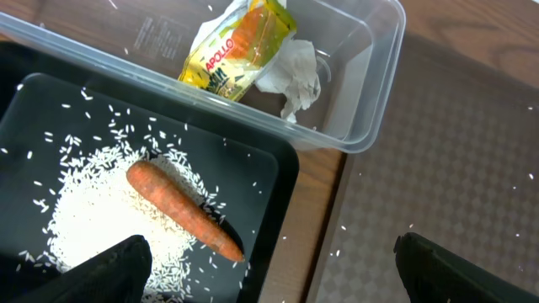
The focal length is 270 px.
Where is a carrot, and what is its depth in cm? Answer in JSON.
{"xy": [148, 179], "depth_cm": 22.6}
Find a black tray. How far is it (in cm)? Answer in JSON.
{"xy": [53, 78], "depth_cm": 24.7}
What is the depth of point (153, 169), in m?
0.23
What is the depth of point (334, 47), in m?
0.28
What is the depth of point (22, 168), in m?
0.23
